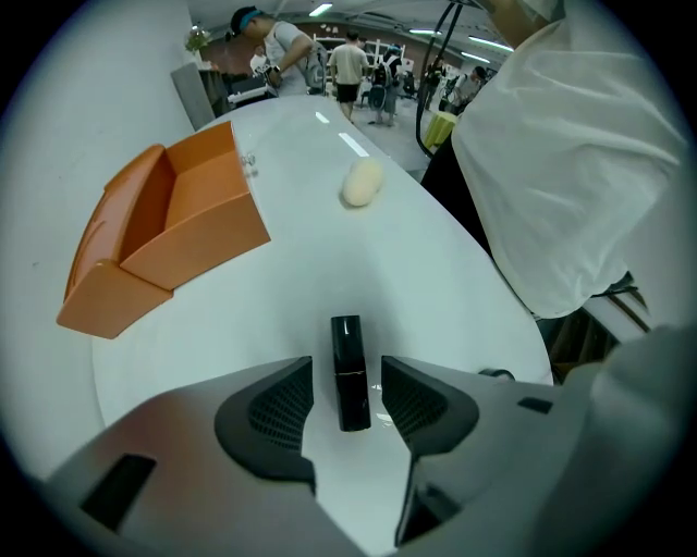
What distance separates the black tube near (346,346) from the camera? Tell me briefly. 0.108 m, roughly.
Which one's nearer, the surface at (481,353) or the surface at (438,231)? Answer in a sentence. The surface at (481,353) sits closer.
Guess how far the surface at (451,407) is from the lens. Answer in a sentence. Its depth is about 0.045 m.
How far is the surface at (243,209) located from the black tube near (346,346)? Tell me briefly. About 0.125 m.
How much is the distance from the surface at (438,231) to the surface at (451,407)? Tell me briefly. Approximately 0.168 m.
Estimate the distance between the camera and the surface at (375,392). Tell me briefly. 0.107 m.
